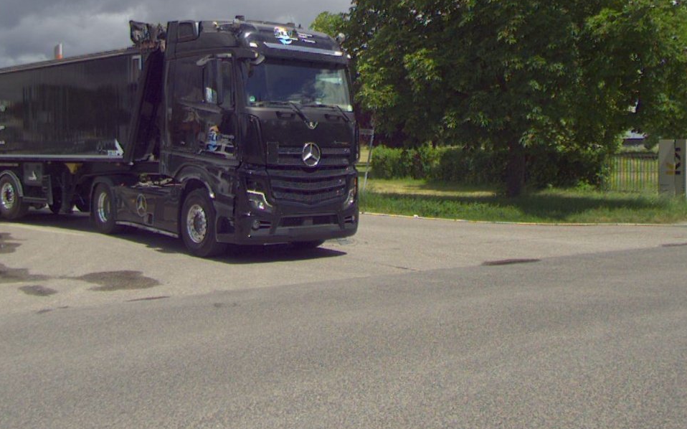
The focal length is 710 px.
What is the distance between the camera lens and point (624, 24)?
60.4ft

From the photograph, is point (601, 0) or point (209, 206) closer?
point (209, 206)

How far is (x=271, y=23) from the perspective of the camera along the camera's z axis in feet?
35.6

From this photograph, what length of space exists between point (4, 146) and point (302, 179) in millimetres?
8683

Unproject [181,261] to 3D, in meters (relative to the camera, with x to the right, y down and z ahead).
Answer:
(-2.32, 0.66, 9.98)

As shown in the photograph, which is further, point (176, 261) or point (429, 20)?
point (429, 20)

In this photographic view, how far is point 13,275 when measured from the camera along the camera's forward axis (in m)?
8.54

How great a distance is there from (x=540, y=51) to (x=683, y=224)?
5.29 m

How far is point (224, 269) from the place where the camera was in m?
9.48

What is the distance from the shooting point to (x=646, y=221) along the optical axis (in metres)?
18.2

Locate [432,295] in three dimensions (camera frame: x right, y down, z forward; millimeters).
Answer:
(938, 842, 8076)

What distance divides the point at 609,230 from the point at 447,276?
24.7ft

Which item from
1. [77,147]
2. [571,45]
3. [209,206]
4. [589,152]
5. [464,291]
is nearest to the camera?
[464,291]

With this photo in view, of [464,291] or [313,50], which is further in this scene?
[313,50]

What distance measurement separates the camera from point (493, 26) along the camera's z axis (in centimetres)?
1956

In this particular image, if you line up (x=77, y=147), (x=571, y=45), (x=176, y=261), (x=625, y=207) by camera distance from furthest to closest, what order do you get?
(x=625, y=207) → (x=571, y=45) → (x=77, y=147) → (x=176, y=261)

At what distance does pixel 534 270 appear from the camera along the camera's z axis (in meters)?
10.3

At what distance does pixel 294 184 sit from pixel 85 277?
3.70 meters

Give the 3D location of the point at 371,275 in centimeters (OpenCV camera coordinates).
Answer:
(34, 75, 952)

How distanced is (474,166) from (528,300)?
34458mm

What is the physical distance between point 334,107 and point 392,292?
4079mm

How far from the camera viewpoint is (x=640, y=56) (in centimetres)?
1883

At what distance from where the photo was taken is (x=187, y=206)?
11144 millimetres
